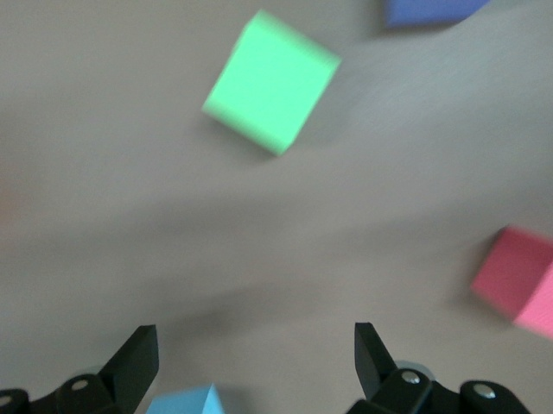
[request] To start with the rightmost of the two items in the image, which should the arm pick up, the light blue block near (200, 400) or the purple block near (435, 13)?
[reply] The purple block
[request] To start with the leftmost of the two items in the image, which should the arm pick up, the light blue block near (200, 400) or the purple block near (435, 13)?
[reply] The light blue block
